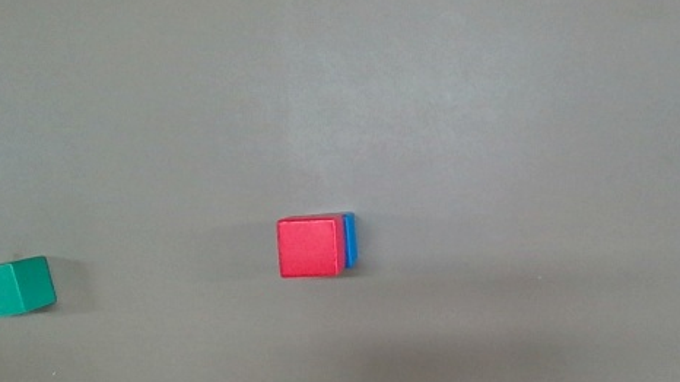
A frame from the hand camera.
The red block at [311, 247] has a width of 0.056 m.
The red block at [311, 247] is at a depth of 0.472 m.
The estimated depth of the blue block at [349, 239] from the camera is 0.526 m.
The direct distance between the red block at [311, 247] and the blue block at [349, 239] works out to 0.061 m.
